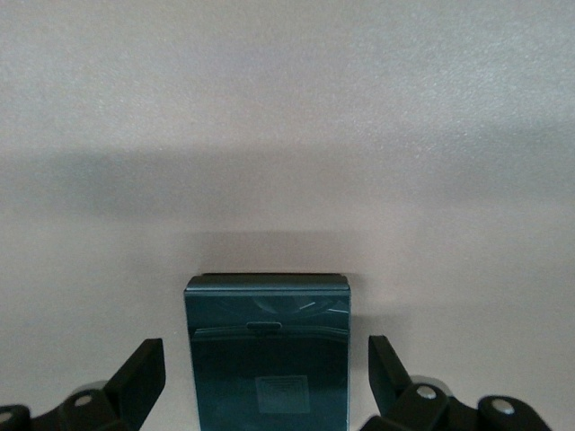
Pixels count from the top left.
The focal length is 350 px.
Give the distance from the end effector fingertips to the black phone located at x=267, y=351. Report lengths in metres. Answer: I'd put it at 0.022 m.
